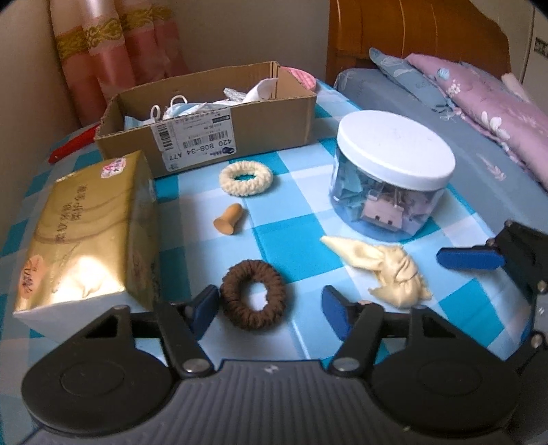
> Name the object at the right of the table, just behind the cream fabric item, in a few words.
a clear tub with a white lid
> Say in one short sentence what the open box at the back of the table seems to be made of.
It seems to be made of cardboard.
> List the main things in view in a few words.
open box, gold and white block-shaped item, white-lidded tub, ring-shaped items, small brown piece, cream fabric item, black gripper
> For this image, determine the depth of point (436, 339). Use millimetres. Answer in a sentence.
From the viewpoint of this photo, point (436, 339) is 61 mm away.
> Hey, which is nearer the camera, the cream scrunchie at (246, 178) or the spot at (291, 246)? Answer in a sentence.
Weighing the cream scrunchie at (246, 178) against the spot at (291, 246) for camera distance, the nearer is the spot at (291, 246).
